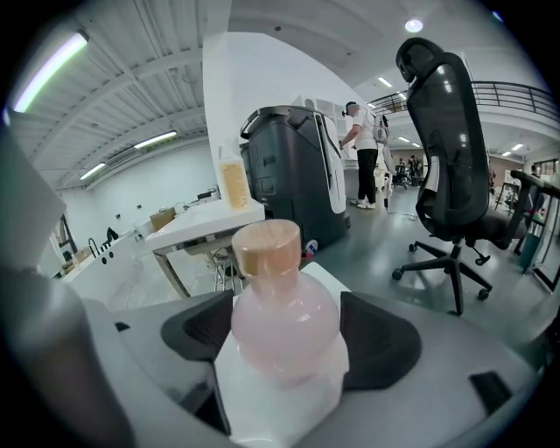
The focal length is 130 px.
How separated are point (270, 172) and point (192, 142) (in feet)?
13.15

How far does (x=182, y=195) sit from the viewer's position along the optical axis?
353.1cm

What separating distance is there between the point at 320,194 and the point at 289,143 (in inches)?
15.41

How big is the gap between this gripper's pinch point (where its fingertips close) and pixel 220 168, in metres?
0.47

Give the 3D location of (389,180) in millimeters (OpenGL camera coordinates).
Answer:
(2883, 1240, -2842)

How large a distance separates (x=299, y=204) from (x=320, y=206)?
0.18 metres

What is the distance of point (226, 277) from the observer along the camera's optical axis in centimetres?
147.4

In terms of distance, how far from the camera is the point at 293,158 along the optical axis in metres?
0.74

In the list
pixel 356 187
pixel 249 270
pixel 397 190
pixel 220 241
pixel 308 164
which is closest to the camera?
pixel 249 270

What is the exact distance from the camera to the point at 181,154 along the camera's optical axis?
3.15 metres

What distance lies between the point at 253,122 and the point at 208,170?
3686 millimetres

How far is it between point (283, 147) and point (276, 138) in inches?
2.80

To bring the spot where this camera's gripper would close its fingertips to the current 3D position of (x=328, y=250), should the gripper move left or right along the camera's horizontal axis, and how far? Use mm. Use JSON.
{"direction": "right", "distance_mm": 375}

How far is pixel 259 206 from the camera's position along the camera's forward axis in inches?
19.29

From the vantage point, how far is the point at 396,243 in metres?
0.90

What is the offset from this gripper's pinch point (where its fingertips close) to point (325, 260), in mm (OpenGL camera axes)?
(320, -183, -791)

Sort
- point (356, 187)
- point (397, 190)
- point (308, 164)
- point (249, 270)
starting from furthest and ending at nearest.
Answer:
1. point (397, 190)
2. point (356, 187)
3. point (308, 164)
4. point (249, 270)

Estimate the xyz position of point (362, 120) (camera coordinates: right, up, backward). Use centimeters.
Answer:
(104.4, 138.0, -126.9)

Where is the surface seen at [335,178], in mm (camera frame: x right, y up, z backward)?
(401, 366, -912)

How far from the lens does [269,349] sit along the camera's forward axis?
56 millimetres

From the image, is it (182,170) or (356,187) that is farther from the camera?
(182,170)

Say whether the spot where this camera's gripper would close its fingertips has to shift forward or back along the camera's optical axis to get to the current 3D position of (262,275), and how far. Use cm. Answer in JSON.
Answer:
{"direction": "back", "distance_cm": 4.8}

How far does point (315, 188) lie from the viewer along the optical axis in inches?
33.47

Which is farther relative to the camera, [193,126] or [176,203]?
[176,203]

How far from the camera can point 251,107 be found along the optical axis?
138.7cm

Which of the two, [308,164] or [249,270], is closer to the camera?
[249,270]

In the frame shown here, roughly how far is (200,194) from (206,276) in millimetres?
1272
